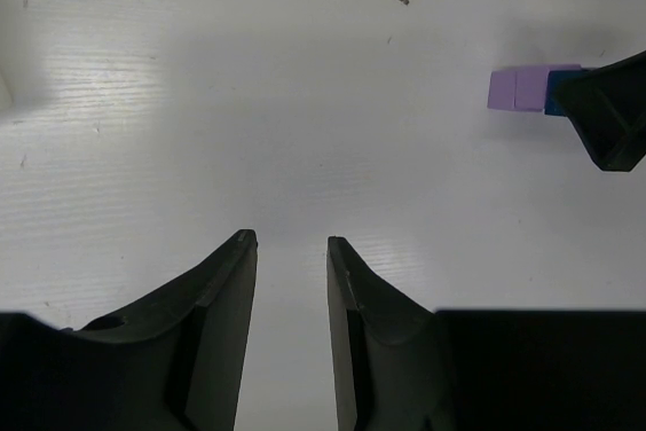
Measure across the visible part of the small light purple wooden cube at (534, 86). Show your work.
Actual size ≈ 3.2 cm
Endpoints: (534, 65), (534, 111)
Size in the image = 111 − 65 = 46 px
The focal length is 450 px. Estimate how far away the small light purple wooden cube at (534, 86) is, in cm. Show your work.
Distance = focal length × actual size ÷ size in the image = 450 × 3.2 ÷ 46 = 31.3 cm
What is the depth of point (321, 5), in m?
0.31
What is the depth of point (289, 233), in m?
0.34
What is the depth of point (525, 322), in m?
0.03
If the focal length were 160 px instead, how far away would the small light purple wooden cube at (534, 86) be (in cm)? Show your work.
Distance = focal length × actual size ÷ size in the image = 160 × 3.2 ÷ 46 = 11.1 cm
